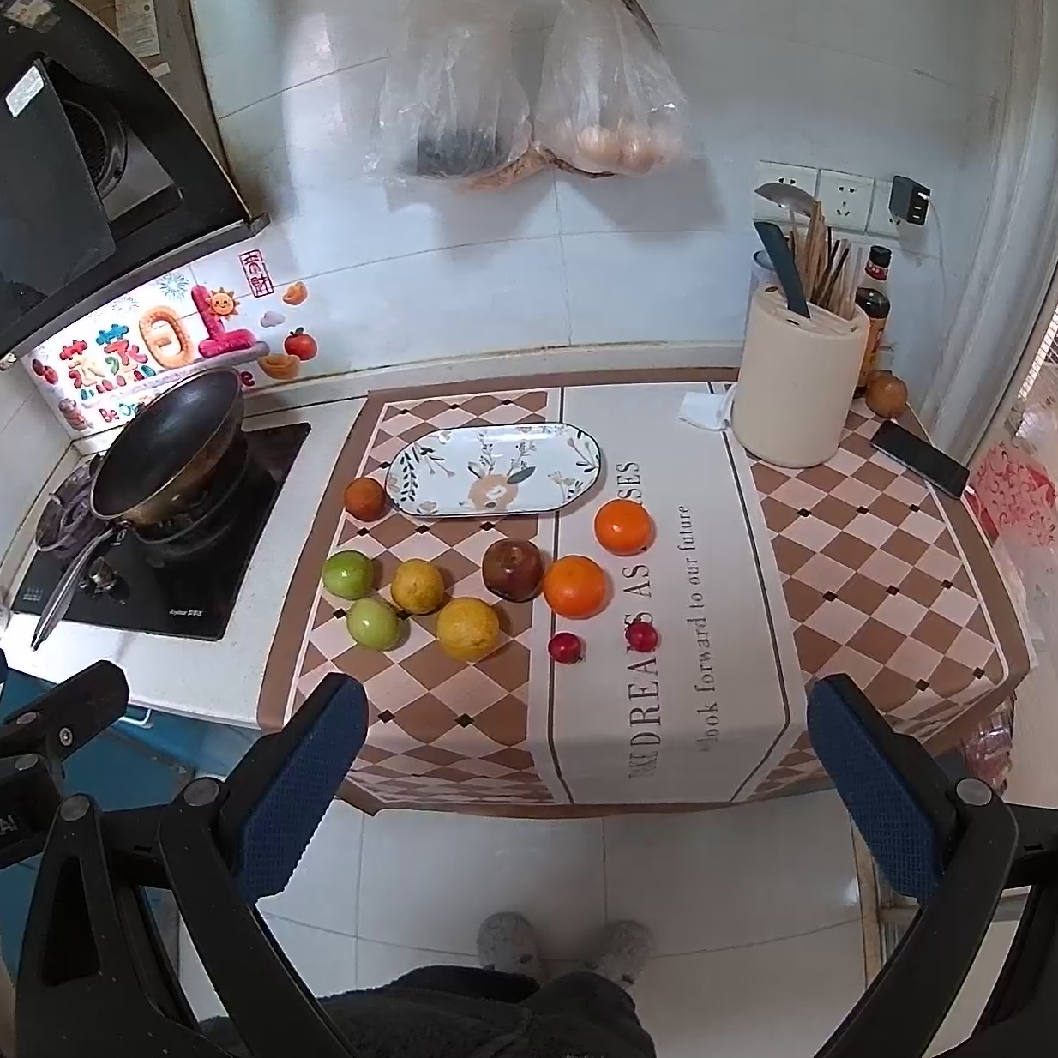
Q1. How much distance lies between the small round fruit at (x=885, y=392) and the phone at (x=919, y=459), point to point in cm? Roughly is fine.
A1. 12 centimetres

Q2. What's the camera depth reading for the small round fruit in cm? Roughly is fine.
A2. 69 centimetres

Q3. Please estimate the real-world length of the oval patterned plate, taking its longest visible dimension. (Unit: cm) Roughly is fine.
A3. 28 centimetres

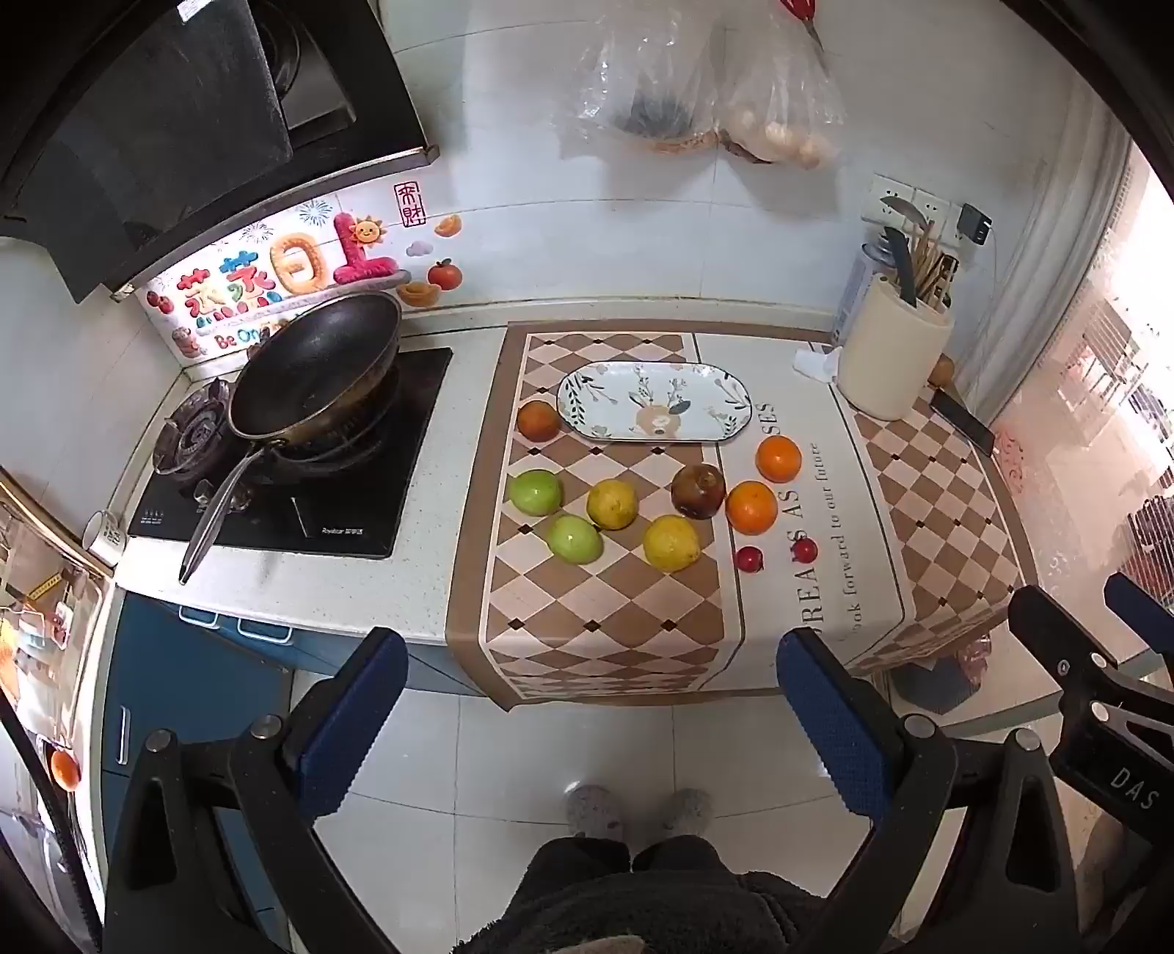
Q4. How much distance lies between the black frying pan at (x=316, y=368) and the reddish-brown round fruit at (x=540, y=420), point to point in cm? Roughly is fine.
A4. 41 centimetres

Q5. What's the camera depth reading for the dark red apple in cm? Roughly is fine.
A5. 51 centimetres

